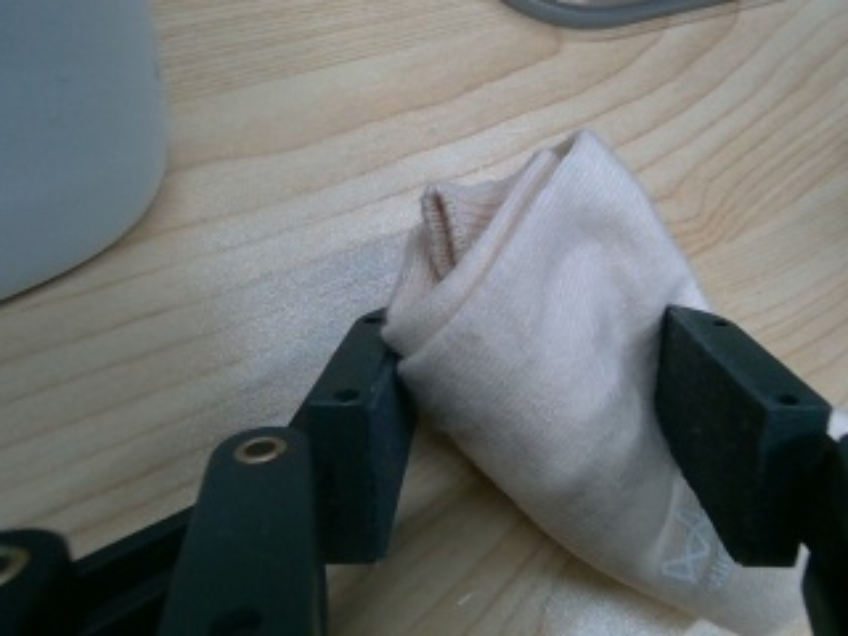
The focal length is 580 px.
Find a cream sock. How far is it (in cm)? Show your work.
Pixel: (547, 271)
Edges: (495, 184), (646, 592)
Apparent size = √((646 − 495)² + (592 − 184)²) = 435 px
Real size ≈ 6.7 cm
Depth = focal length × real size ÷ apparent size = 580 × 6.7 ÷ 435 = 8.9 cm
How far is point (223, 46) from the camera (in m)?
0.130
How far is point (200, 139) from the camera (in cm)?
11.8
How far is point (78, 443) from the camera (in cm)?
9.0
